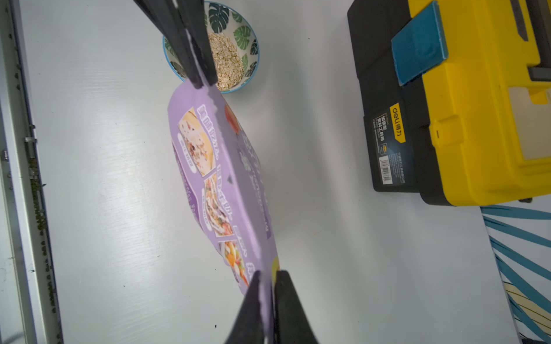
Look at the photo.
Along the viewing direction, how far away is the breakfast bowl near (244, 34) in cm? about 27.5 cm
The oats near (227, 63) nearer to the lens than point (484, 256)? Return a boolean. true
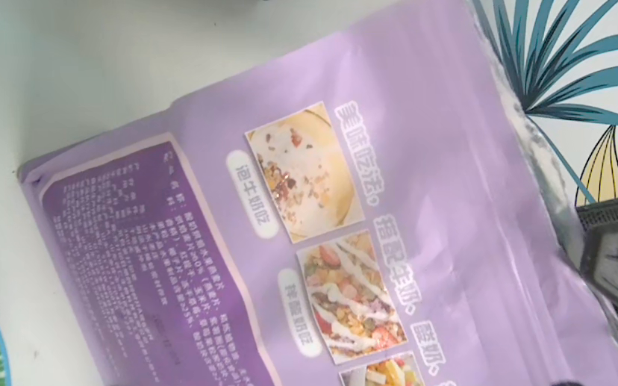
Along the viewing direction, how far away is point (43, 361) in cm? about 25.5 cm
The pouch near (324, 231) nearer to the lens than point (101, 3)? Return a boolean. true
